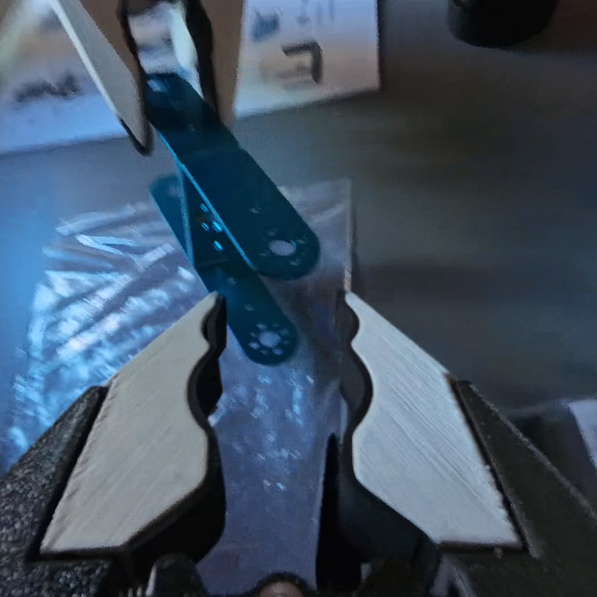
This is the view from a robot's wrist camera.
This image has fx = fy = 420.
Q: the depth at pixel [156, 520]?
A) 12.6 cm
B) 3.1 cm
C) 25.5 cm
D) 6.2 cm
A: D)
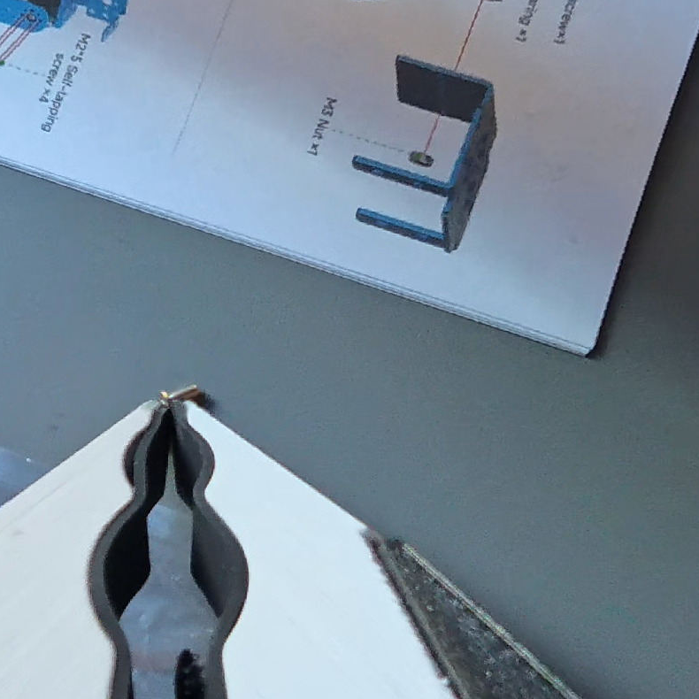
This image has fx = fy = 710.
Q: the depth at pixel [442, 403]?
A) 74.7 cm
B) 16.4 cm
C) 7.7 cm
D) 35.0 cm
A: B)
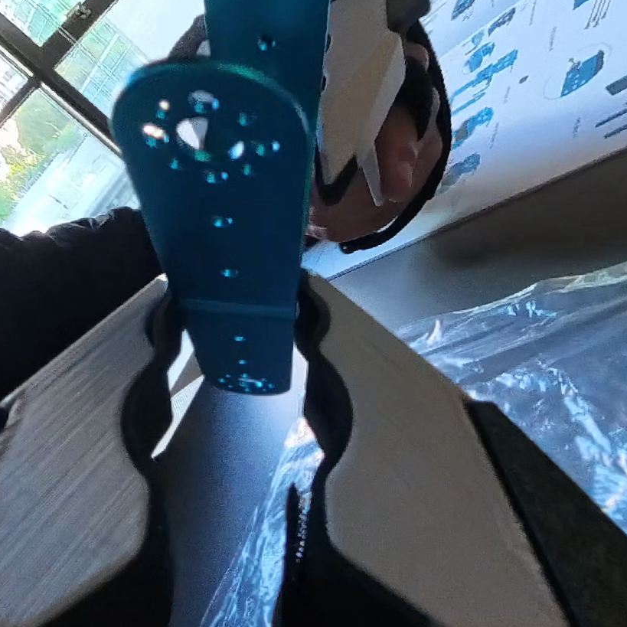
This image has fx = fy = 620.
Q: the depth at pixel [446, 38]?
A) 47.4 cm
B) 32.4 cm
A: A)
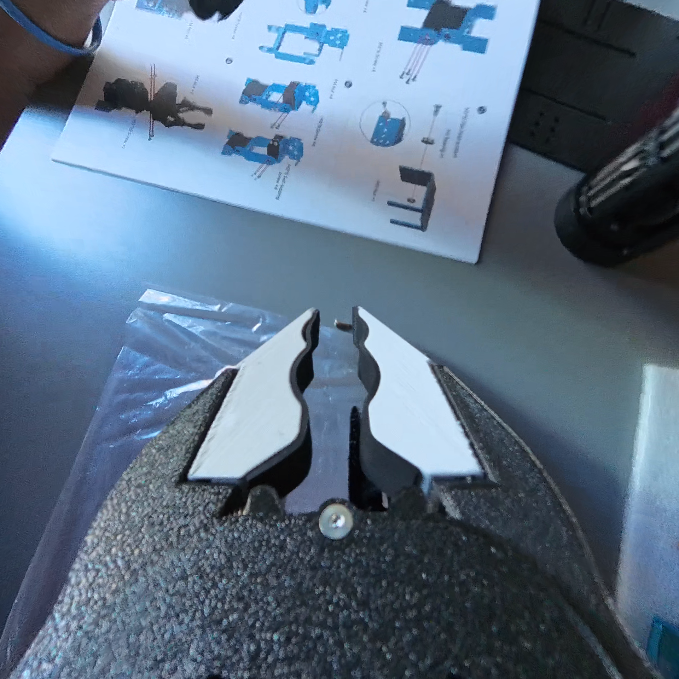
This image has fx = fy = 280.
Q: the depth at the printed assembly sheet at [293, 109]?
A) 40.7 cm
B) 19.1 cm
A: B)
